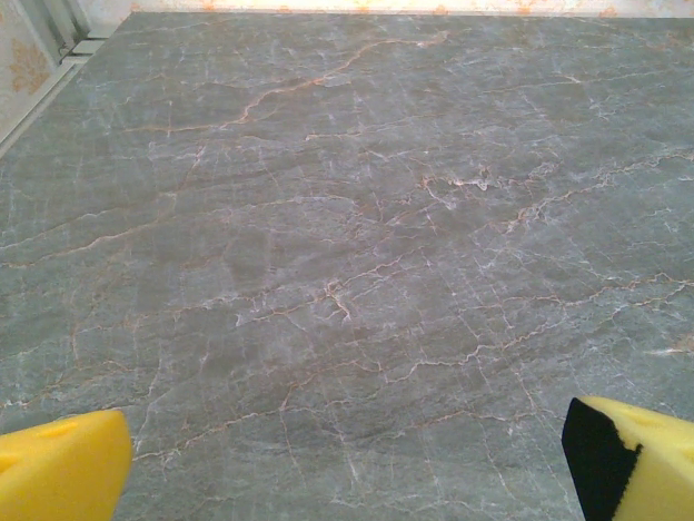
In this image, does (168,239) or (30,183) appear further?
(30,183)

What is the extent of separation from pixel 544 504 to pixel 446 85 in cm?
26.4

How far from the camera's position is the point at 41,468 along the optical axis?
0.068 metres

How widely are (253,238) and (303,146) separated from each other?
78 mm

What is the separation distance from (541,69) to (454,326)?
234mm

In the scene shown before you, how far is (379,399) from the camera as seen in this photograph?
0.564 feet

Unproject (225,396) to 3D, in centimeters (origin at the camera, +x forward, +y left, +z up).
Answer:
(17.3, 4.9, -5.4)

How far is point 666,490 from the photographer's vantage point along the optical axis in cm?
6.8

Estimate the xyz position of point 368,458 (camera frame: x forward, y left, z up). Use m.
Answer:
(0.158, -0.008, -0.072)

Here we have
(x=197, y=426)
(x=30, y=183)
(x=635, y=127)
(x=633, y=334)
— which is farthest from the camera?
(x=635, y=127)

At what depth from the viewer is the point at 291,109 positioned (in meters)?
0.295

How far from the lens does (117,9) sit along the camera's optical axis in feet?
1.347

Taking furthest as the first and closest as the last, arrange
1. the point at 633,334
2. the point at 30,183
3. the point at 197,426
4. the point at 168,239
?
the point at 30,183
the point at 168,239
the point at 633,334
the point at 197,426

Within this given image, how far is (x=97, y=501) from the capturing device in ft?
0.268

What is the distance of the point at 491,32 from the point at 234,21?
0.221 metres

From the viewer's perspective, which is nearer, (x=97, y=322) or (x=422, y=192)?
(x=97, y=322)

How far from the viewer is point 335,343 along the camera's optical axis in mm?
187

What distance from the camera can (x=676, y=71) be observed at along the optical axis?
31.6cm

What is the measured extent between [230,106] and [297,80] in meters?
0.054

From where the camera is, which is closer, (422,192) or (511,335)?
(511,335)

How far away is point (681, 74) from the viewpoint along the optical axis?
31.3 centimetres

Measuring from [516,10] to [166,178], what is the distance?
33.2 cm

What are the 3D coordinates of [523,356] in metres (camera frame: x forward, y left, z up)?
(0.182, -0.073, -0.040)
